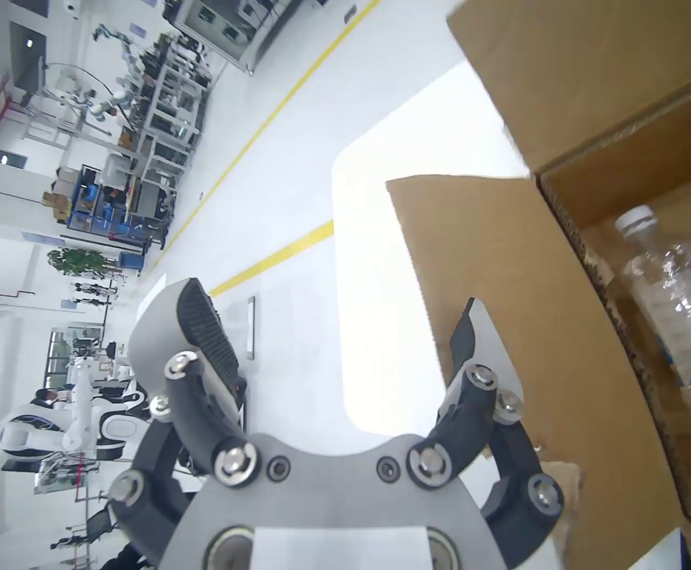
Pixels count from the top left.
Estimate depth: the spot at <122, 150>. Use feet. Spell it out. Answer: Fourteen feet.
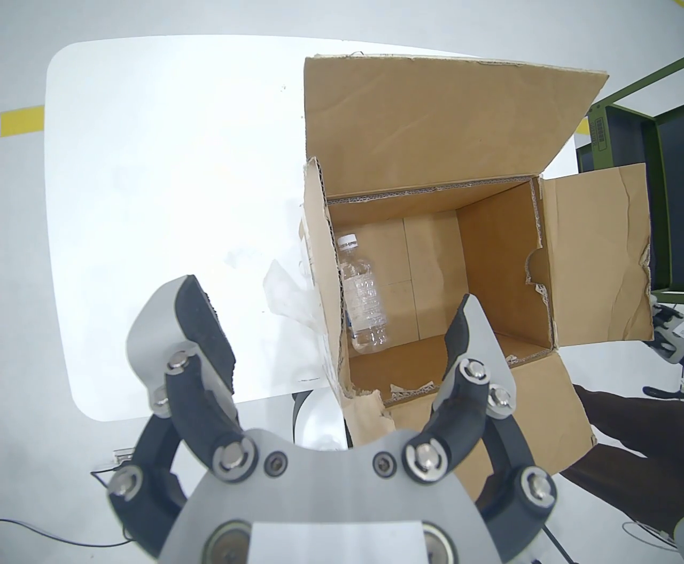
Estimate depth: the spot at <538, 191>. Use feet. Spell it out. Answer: One foot.
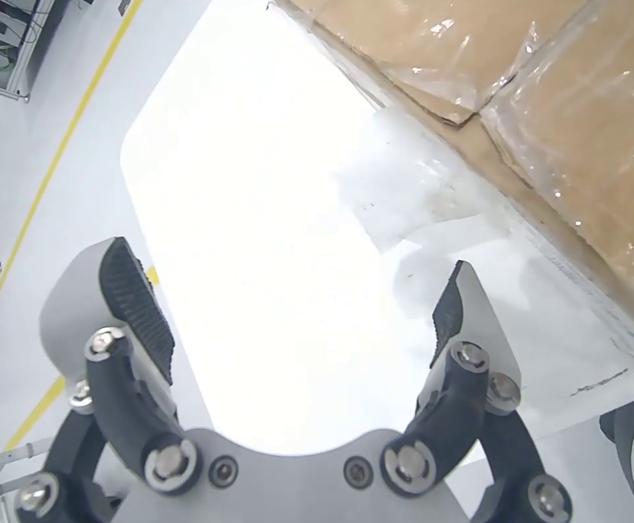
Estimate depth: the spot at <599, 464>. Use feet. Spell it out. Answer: Two feet.
